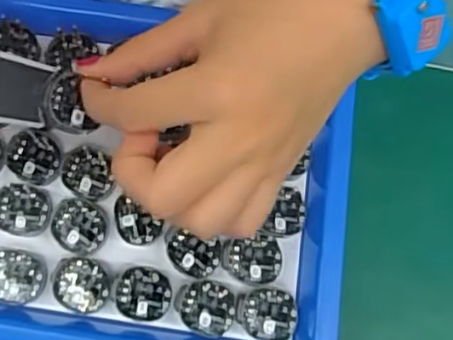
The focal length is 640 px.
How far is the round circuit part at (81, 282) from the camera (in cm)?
30.8
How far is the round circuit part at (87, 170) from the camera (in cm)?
32.4
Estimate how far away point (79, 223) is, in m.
0.314
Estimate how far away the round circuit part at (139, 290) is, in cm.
30.7
